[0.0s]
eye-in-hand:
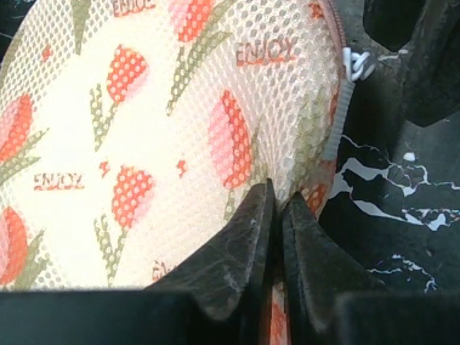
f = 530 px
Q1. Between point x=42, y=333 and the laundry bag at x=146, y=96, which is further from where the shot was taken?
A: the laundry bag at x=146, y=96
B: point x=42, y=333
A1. A

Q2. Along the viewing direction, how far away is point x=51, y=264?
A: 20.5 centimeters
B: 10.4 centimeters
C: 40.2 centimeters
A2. A

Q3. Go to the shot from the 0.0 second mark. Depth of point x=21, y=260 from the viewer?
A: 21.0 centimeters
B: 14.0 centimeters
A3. A

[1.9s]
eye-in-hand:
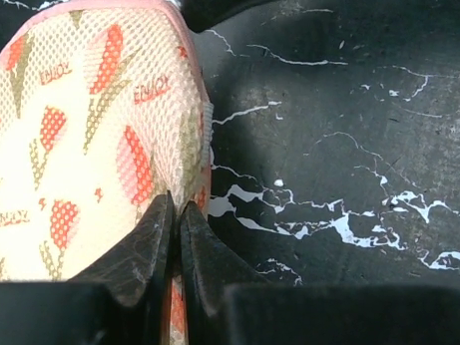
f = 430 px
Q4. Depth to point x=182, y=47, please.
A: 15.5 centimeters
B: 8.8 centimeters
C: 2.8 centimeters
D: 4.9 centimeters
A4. A

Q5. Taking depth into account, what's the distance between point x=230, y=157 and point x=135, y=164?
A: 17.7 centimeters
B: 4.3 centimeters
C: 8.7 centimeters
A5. C

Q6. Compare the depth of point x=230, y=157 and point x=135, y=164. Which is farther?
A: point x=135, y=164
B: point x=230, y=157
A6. B

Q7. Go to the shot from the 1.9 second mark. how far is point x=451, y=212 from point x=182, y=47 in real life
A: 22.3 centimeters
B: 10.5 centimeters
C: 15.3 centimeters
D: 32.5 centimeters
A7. C

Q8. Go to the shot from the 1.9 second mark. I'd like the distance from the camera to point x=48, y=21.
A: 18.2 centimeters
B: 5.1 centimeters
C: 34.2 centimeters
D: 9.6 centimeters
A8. A

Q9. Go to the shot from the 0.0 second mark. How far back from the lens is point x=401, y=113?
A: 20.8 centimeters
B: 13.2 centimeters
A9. A

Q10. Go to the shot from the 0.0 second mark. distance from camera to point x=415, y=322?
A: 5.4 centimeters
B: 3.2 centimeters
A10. B

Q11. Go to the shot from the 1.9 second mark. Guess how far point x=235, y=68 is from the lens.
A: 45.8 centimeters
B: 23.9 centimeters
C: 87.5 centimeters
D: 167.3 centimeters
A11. B

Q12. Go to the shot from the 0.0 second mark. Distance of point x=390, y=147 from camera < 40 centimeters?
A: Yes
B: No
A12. A

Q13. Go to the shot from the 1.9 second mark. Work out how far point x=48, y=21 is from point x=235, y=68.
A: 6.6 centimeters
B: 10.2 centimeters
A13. B

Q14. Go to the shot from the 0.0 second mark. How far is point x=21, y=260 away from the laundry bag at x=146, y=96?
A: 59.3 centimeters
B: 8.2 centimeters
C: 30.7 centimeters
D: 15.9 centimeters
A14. B

